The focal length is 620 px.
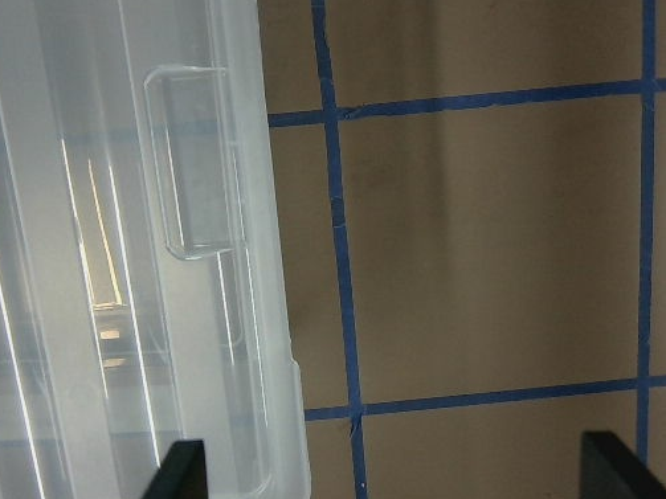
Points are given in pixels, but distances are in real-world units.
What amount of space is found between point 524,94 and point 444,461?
0.998ft

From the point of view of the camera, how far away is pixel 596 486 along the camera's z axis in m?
0.14

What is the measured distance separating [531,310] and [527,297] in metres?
0.01

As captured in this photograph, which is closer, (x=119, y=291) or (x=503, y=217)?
(x=119, y=291)

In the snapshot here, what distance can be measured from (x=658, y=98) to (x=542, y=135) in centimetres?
9.0

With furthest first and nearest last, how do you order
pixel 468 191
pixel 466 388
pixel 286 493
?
pixel 466 388
pixel 468 191
pixel 286 493

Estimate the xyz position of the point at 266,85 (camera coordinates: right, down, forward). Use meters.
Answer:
(-0.048, -0.119, 0.444)

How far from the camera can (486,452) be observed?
1.702 feet

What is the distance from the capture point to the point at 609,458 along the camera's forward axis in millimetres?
131

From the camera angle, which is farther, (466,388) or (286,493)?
(466,388)

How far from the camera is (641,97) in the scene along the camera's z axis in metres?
0.45

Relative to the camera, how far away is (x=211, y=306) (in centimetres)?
44.4

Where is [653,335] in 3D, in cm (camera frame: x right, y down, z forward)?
(25.9, 7.0, 49.5)

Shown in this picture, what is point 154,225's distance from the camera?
1.407ft

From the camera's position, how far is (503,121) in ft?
1.49

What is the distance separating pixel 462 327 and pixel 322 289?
116 mm

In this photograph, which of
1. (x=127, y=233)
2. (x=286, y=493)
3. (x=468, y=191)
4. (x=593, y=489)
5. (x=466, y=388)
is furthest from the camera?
(x=466, y=388)

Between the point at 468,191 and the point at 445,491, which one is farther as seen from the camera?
the point at 445,491

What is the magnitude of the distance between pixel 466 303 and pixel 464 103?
0.509ft

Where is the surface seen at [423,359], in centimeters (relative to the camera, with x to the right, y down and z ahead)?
(7.3, 8.8, 49.8)

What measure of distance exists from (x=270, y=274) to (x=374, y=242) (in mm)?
159

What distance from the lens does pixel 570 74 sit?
445 millimetres

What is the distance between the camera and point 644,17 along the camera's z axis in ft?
1.43
